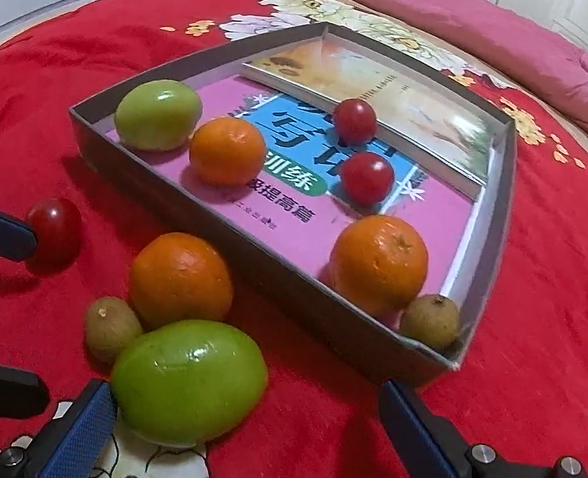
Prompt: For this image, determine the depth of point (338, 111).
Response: It's roughly 21.5 centimetres from the lens.

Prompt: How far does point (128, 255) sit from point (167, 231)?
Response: Estimated: 2.2 centimetres.

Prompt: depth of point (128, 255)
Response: Approximately 14.8 centimetres.

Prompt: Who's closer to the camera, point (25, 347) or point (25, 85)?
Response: Point (25, 347) is in front.

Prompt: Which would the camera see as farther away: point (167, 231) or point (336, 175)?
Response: I think point (336, 175).

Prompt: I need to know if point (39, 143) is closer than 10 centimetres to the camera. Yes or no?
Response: no

